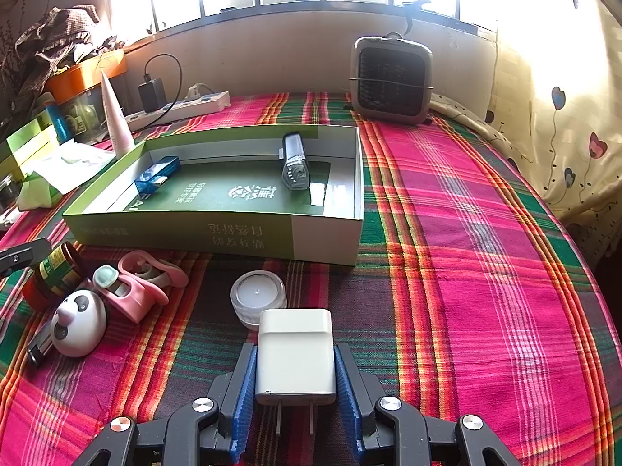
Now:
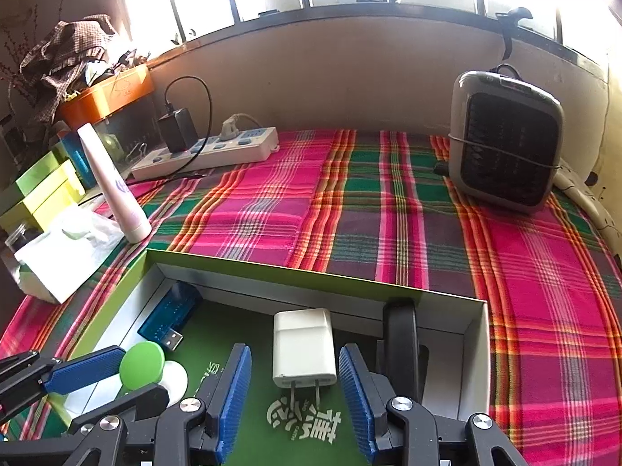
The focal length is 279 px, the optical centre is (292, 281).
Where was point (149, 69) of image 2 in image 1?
[124, 53]
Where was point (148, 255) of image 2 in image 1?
[145, 145]
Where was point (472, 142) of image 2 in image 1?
[363, 78]
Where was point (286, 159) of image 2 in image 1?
[236, 109]
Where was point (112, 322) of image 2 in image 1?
[117, 179]
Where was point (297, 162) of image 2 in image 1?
[244, 109]
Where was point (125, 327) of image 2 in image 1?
[122, 188]
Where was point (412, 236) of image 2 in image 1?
hidden
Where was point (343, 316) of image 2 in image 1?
[274, 155]
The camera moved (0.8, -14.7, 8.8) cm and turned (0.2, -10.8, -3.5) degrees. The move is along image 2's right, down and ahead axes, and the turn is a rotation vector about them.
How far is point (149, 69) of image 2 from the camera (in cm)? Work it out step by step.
Match in image 1: (124, 53)
Lens distortion: too large to triangulate
Depth by eye ≈ 43.1 cm
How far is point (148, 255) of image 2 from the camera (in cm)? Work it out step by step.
Match in image 1: (145, 145)
Lens distortion: too large to triangulate
Depth by eye ≈ 20.5 cm
